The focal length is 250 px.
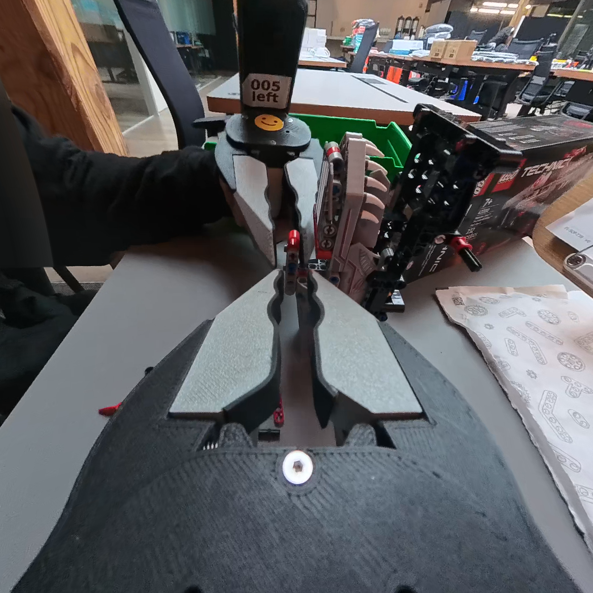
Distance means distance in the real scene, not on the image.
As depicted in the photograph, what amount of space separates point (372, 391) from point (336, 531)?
3.4cm

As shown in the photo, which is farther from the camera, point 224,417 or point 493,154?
point 493,154

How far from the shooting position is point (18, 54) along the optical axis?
609mm

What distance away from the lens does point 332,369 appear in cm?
7.6

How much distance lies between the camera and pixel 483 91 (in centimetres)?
264.7

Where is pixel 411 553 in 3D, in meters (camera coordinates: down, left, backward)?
(0.041, -0.018, -0.040)

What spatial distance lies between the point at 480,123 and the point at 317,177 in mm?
251

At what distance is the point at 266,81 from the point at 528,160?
261 millimetres

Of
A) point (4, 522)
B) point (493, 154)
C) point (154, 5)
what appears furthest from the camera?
point (154, 5)

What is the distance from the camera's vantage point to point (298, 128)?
224mm

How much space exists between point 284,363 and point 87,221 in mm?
309

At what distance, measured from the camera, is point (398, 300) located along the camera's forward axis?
0.164 m

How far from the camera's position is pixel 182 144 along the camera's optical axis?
1048 mm

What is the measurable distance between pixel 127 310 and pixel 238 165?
0.185 metres

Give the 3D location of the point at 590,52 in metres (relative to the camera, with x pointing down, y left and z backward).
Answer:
(-3.720, -4.481, -3.786)

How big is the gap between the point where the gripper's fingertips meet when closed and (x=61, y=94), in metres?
0.970

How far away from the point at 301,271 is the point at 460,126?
4.06 inches

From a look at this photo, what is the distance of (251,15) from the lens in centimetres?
15.8

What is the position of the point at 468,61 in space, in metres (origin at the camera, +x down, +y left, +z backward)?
(-2.102, -1.541, -2.227)

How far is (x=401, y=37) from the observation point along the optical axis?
16.167 feet

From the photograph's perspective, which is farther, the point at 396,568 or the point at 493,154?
the point at 493,154

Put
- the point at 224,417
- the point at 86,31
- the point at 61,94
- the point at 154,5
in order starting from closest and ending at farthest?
1. the point at 224,417
2. the point at 61,94
3. the point at 154,5
4. the point at 86,31

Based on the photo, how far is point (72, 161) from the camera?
0.980ft

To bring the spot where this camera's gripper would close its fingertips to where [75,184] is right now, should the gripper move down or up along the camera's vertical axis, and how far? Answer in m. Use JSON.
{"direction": "up", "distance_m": 0.119}

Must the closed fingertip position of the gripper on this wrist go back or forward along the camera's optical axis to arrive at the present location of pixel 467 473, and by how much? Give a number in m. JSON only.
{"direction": "back", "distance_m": 0.100}

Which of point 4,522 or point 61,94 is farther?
point 61,94

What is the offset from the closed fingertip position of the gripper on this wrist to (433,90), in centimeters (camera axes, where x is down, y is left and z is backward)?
(-242.9, -161.7, -279.1)
